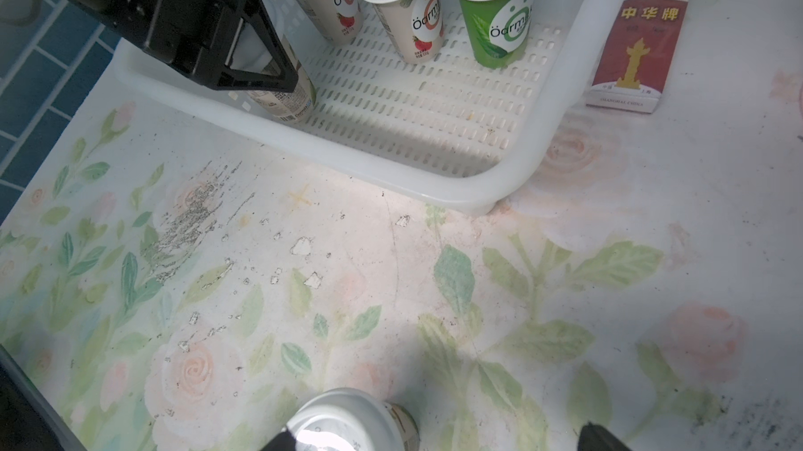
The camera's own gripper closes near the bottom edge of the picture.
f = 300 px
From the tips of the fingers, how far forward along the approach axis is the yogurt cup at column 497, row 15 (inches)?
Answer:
8.2 in
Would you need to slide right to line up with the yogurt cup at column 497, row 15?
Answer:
Yes
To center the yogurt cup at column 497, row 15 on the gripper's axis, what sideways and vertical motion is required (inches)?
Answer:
Right by 1.8 in; up by 5.6 in
